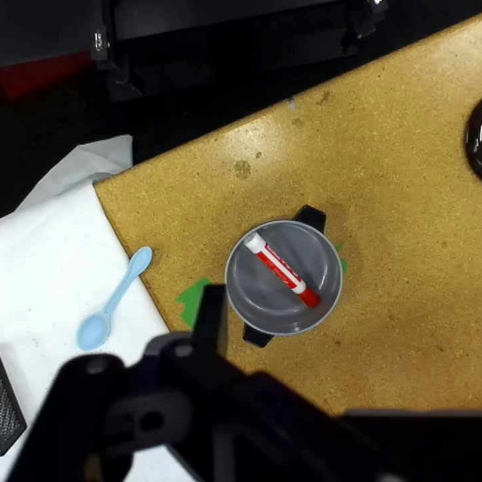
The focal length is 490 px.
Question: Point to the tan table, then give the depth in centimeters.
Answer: (412,221), 57 cm

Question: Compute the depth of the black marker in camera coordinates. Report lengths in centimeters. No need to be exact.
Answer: no black marker visible

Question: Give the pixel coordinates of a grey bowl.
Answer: (252,295)

